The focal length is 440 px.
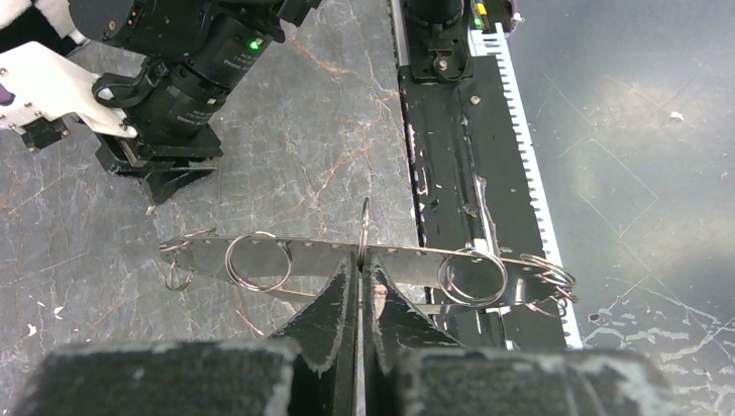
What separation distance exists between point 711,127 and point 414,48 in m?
0.334

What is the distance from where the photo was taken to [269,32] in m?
0.295

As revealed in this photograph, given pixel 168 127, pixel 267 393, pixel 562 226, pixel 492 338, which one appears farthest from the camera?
pixel 562 226

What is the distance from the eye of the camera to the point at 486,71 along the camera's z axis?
0.490m

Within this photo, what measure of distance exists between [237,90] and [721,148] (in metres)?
0.524

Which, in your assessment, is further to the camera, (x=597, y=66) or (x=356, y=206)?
(x=597, y=66)

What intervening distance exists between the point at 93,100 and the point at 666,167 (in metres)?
0.519

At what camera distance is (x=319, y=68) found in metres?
0.493

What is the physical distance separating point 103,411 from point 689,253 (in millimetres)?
505

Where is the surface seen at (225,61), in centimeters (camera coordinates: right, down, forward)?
(-9.6, -9.9, 29.3)

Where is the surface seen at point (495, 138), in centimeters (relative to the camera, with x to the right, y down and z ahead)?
(13.4, -7.3, 45.8)

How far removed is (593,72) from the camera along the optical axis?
49.5 cm

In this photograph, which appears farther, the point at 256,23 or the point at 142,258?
the point at 142,258

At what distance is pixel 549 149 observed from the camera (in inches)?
17.95

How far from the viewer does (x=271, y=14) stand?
0.924 ft

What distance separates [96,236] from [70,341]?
0.316ft

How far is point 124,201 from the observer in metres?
0.427

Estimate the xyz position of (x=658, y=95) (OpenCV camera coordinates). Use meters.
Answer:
(0.326, -0.126, 0.485)

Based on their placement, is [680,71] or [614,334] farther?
[680,71]

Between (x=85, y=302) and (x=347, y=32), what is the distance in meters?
0.393

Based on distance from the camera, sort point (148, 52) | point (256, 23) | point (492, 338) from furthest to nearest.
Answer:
point (492, 338) > point (256, 23) > point (148, 52)

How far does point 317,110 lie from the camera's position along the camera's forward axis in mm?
472

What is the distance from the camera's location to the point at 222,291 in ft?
1.299
